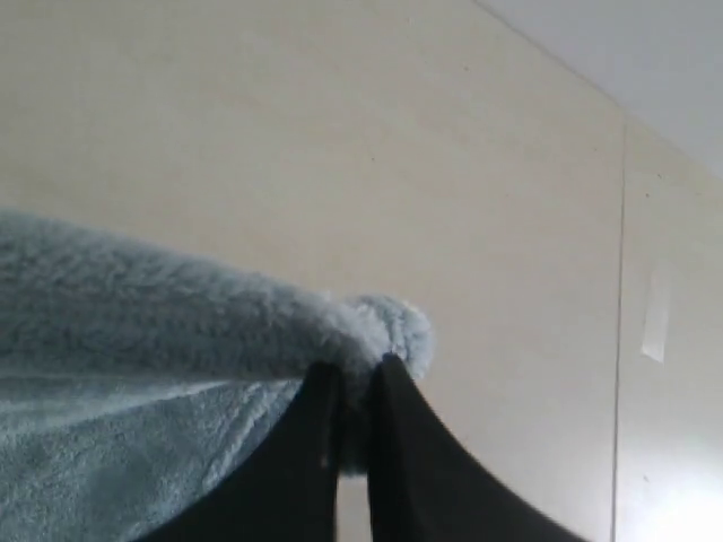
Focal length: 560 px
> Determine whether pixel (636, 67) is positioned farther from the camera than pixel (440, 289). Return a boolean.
true
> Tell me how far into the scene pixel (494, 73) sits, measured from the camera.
44.1 cm
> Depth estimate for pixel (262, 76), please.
32.6 cm
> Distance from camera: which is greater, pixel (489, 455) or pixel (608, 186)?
pixel (608, 186)
